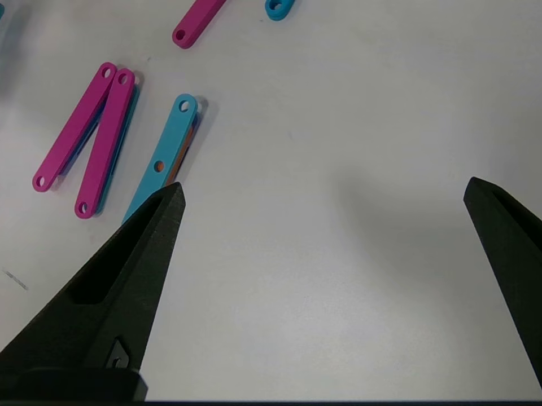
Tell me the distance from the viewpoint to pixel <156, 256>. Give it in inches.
4.0 inches
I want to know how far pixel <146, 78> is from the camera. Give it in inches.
12.7 inches
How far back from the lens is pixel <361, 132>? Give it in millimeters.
245 millimeters
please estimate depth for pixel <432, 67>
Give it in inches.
9.2 inches
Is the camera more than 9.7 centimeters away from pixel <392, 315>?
Yes
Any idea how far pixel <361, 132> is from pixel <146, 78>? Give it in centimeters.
19.3 centimeters
